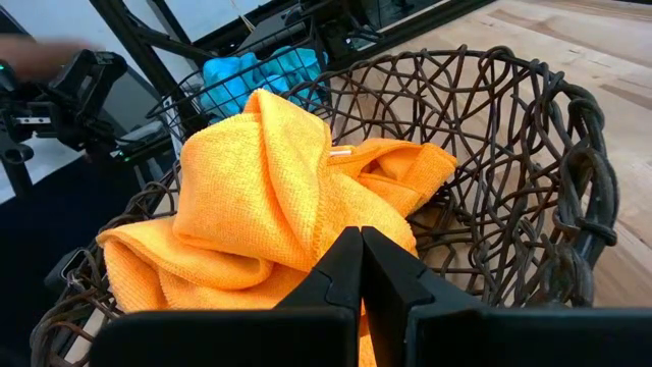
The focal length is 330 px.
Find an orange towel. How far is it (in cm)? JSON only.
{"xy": [272, 197], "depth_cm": 15.0}
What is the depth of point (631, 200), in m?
0.223
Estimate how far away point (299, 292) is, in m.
0.065
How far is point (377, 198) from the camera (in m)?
0.191
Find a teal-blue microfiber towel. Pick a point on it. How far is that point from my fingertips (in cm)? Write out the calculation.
Where the fingertips would meet: pixel (361, 241), depth ~ 10.9 cm
Teal-blue microfiber towel: pixel (290, 67), depth ~ 58.3 cm
Forward = object depth - fingertip depth = 58.3 - 10.9 = 47.4 cm
Right of the fingertips ~ -7.9 cm
Down from the fingertips ~ -22.5 cm
Distance = sqrt(forward**2 + right**2 + down**2) = sqrt(47.4**2 + (-7.9)**2 + (-22.5)**2) = 53.1 cm
